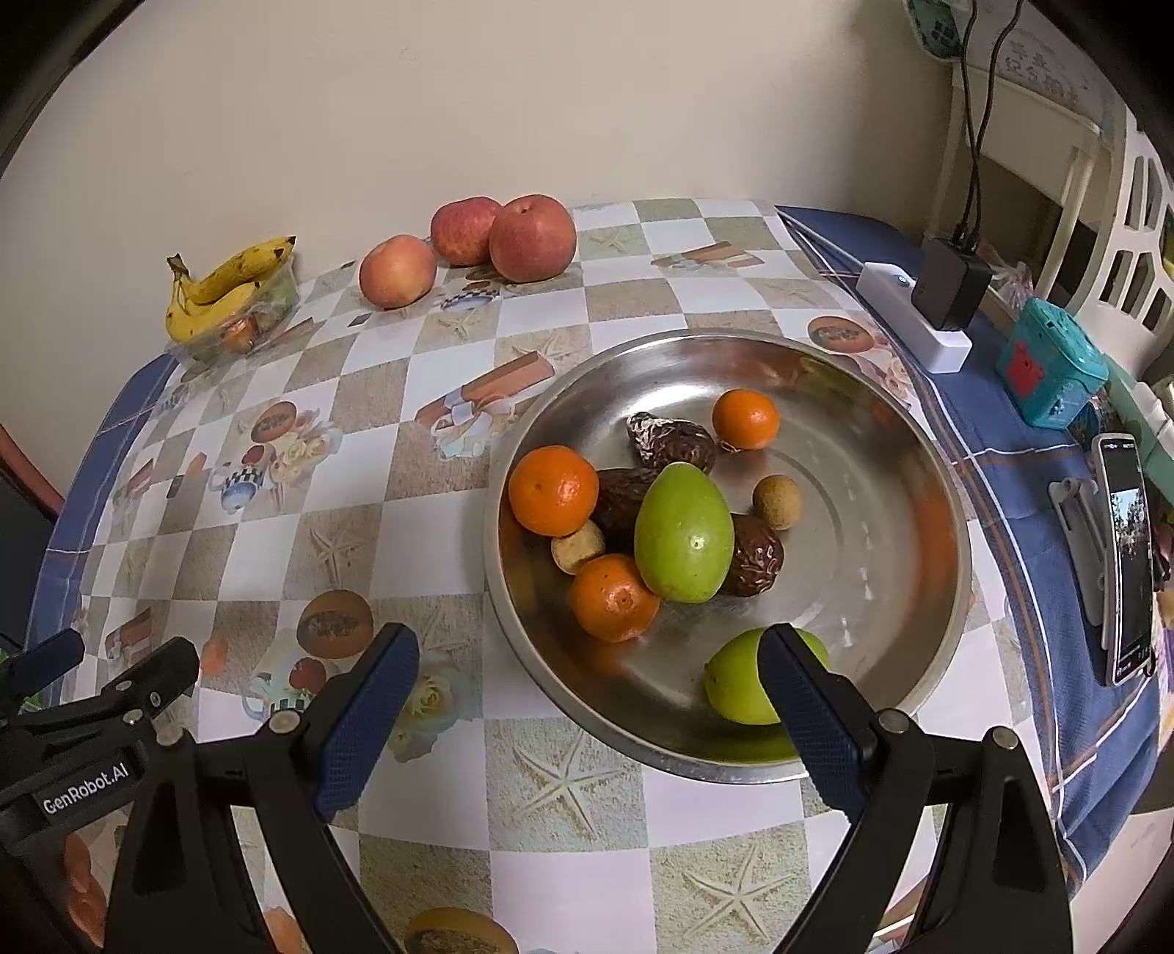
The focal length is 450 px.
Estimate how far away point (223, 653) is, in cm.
20.2
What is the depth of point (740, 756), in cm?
13.8
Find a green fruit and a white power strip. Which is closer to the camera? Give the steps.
Green fruit: at (682, 521), depth: about 15.6 cm
White power strip: at (882, 282), depth: about 28.0 cm
Compare the depths: 15.6 < 28.0
Closer to the camera: green fruit
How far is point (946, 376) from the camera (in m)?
0.254
